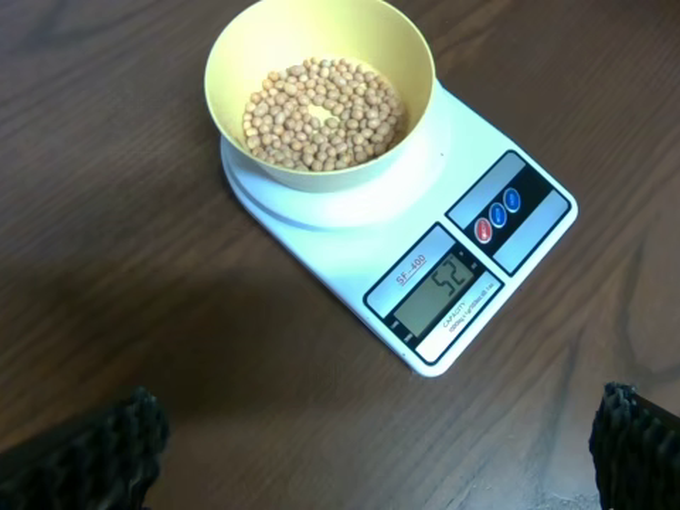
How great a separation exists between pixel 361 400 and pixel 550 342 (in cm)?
11.8

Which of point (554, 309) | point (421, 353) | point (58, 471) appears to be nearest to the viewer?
point (58, 471)

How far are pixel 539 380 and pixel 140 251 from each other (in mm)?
253

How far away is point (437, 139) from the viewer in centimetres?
28.7

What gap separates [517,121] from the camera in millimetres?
326

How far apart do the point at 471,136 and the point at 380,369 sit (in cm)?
15.9

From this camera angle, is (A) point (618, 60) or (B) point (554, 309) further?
(A) point (618, 60)

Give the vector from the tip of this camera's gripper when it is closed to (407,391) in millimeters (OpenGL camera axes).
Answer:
(31, -44, -164)

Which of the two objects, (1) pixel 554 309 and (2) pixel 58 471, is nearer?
(2) pixel 58 471

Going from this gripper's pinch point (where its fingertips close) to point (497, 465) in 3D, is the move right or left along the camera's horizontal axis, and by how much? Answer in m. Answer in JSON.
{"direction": "right", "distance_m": 0.078}

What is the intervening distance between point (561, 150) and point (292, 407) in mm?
250

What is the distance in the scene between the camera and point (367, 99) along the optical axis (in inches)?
10.91

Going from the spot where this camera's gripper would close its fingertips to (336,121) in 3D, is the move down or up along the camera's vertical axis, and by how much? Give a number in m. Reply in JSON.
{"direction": "up", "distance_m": 0.113}

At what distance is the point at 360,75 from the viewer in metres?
0.285

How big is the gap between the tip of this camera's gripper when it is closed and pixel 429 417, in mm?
174

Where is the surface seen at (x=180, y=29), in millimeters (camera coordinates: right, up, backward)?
(-122, 175, -367)

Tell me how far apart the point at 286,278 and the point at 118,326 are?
100mm

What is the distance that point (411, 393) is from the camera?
25.9 centimetres

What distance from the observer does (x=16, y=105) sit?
0.344 m

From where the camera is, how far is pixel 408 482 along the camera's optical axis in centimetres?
24.2

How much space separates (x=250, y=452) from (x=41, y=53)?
32.8 centimetres

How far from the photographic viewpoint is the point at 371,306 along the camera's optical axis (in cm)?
25.9

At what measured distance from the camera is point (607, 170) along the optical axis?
308 millimetres

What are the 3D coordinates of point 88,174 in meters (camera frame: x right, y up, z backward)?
(-0.165, 0.053, -0.320)

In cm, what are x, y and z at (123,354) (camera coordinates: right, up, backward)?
(-12.2, -5.7, -27.3)

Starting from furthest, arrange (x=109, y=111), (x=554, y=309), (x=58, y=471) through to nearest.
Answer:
(x=109, y=111) → (x=554, y=309) → (x=58, y=471)

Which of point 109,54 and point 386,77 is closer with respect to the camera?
point 386,77
